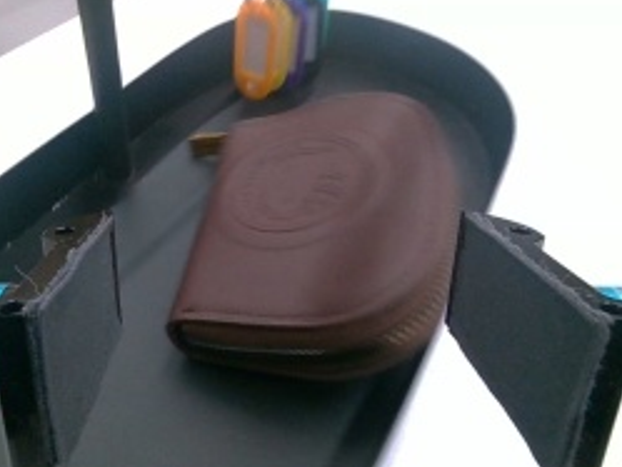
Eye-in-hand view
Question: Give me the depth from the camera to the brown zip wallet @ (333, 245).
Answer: 18.1 centimeters

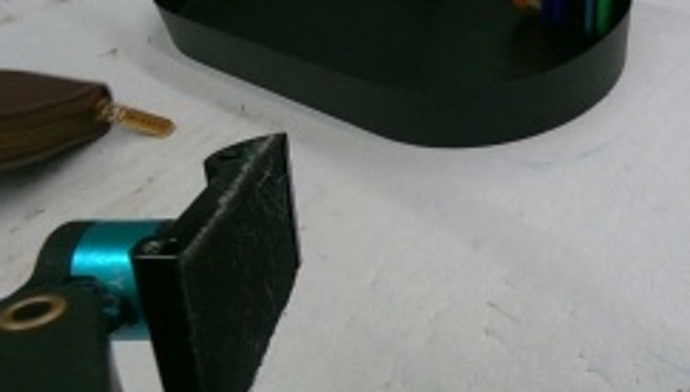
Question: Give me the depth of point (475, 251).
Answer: 21.7 centimeters

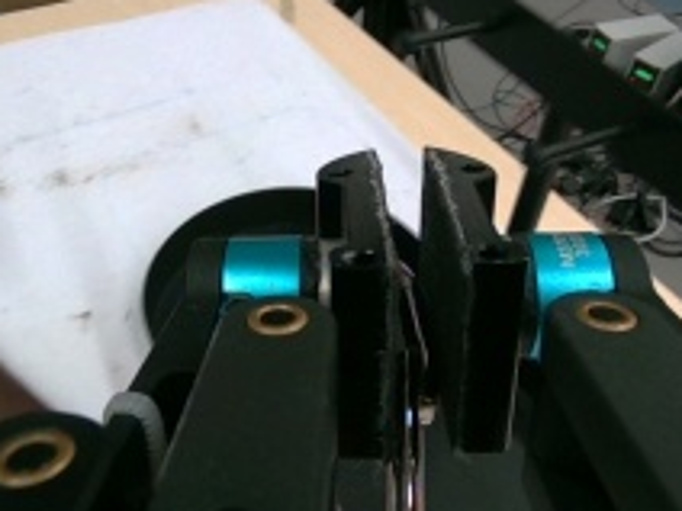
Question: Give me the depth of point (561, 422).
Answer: 7.7 centimeters

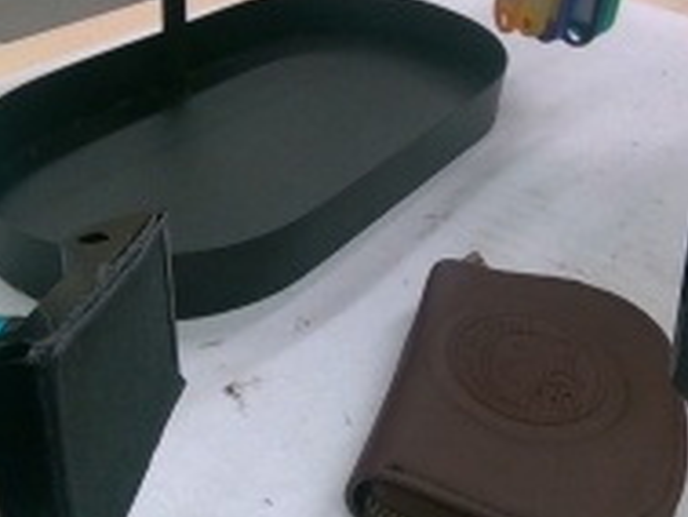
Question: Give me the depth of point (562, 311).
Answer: 26.2 centimeters

